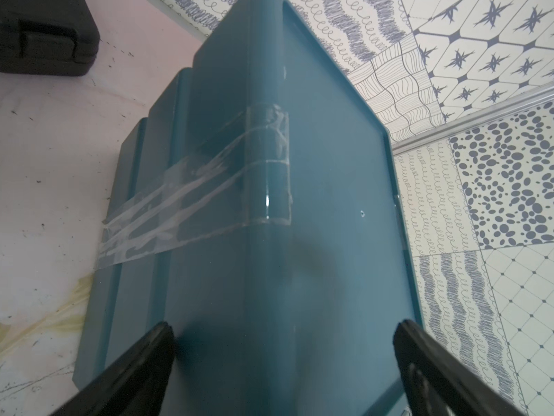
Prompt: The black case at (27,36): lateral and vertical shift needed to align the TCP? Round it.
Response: Left 0.19 m, up 0.11 m.

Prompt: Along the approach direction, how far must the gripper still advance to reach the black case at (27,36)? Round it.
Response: 0.15 m.

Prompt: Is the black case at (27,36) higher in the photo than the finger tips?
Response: Yes.

